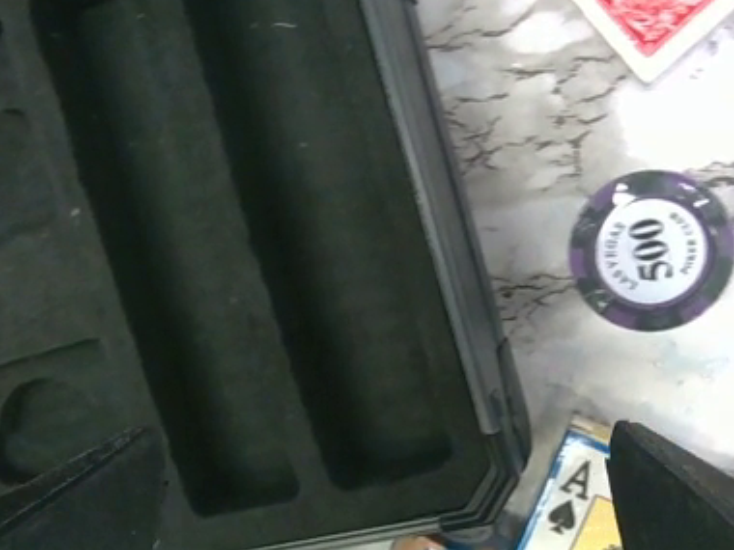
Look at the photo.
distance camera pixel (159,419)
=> about 0.248 m
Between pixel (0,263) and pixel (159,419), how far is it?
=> about 0.076 m
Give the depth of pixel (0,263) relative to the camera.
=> about 0.262 m
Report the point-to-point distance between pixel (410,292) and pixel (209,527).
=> about 0.105 m
